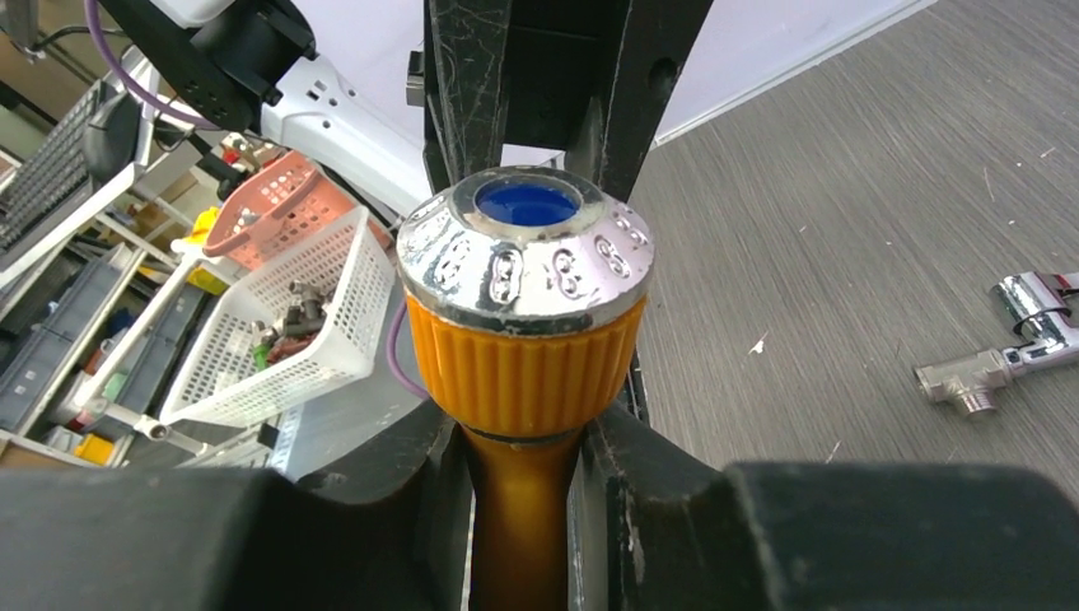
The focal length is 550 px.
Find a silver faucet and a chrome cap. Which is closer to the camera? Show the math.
Silver faucet: pixel (961, 381), depth ≈ 32.5 cm
Chrome cap: pixel (526, 253), depth ≈ 8.2 cm
Comparison: 8.2 < 32.5
Closer: chrome cap
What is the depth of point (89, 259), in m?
3.728
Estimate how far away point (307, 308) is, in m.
0.789
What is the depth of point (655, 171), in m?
0.636
